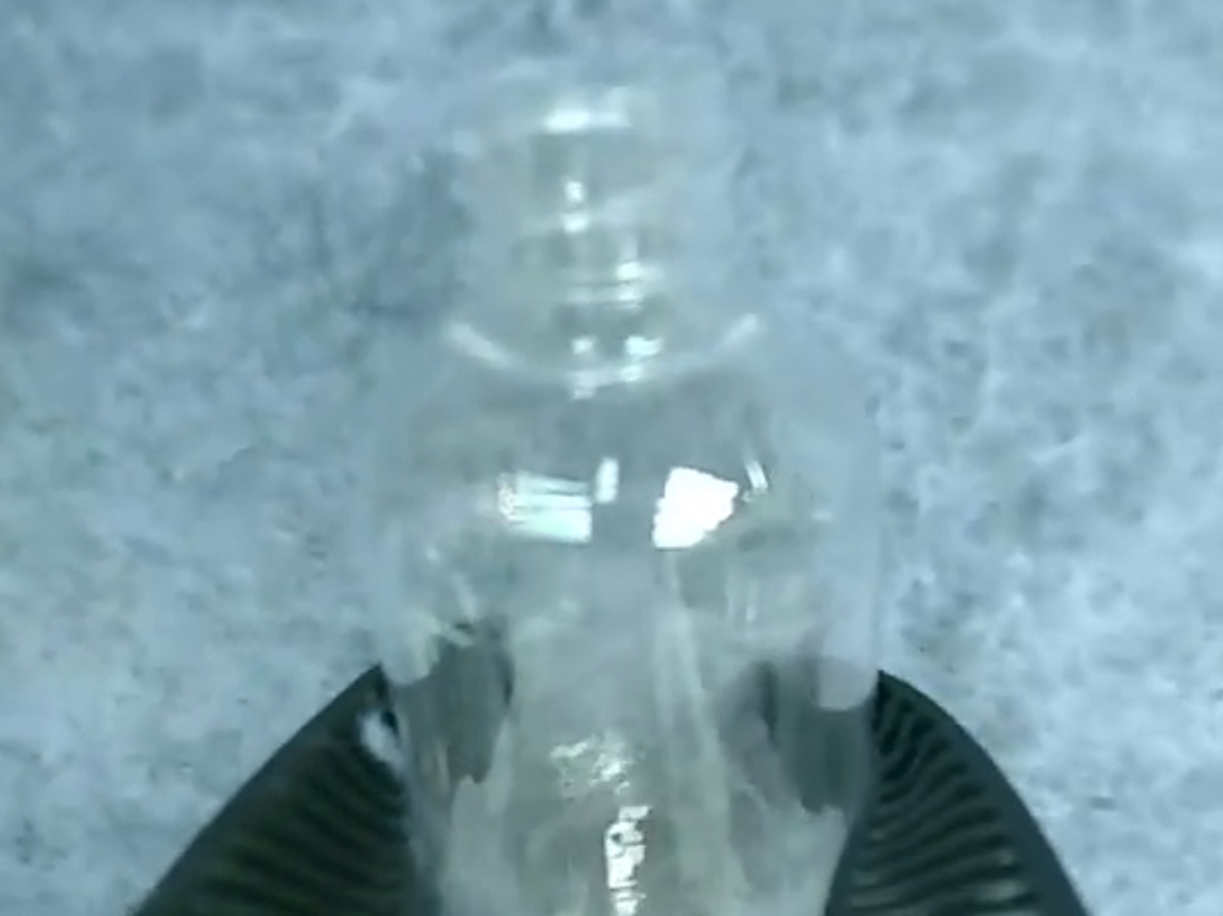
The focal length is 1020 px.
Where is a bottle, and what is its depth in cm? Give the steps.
Position in the image: (625, 513)
Edges: (379, 532), (873, 532)
Size in pixels = 873 − 379 = 494 px
Real size ≈ 5.0 cm
Distance from the camera = focal length × real size ÷ size in pixels = 1020 × 5.0 ÷ 494 = 10.3 cm
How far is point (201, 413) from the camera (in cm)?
10.4
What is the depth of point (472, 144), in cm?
9.0
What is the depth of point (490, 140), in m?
0.089
